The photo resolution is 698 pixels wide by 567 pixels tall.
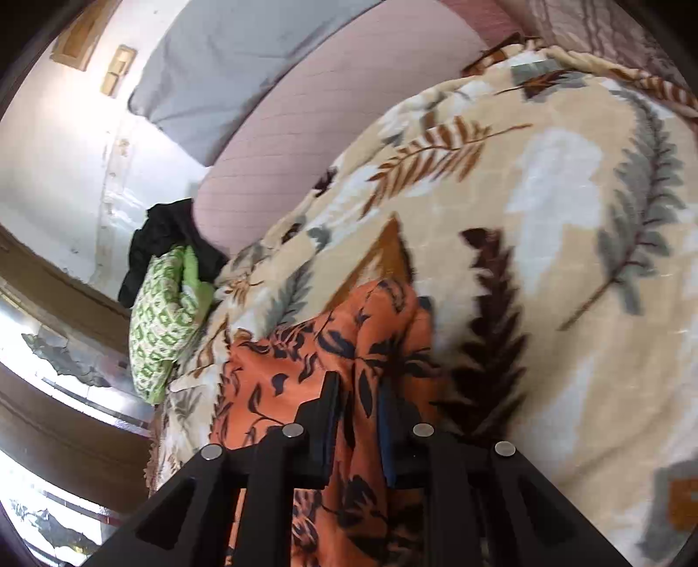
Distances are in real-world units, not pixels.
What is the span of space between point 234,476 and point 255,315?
12.73 inches

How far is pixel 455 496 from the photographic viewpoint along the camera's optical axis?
0.049 meters

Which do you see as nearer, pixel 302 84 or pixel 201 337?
pixel 302 84

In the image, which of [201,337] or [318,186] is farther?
[201,337]

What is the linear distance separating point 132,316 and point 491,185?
828 millimetres

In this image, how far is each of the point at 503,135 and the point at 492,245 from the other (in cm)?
11.3

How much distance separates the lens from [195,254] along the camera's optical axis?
526mm

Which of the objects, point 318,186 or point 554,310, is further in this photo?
point 318,186

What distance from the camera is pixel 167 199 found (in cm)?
68.7

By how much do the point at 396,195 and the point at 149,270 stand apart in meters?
0.644

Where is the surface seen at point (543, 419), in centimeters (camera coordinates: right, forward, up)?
(9.2, 9.9, -5.5)

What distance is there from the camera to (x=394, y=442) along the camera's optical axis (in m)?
0.073

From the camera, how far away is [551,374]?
0.105m

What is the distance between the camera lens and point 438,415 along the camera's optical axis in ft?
0.471

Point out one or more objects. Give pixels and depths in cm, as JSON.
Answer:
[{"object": "leaf-print blanket", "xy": [545, 218], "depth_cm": 13.1}]

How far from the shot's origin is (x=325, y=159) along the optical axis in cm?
36.1

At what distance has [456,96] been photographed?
9.37 inches

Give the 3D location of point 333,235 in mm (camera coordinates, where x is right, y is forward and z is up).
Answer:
(-25, 314, 87)
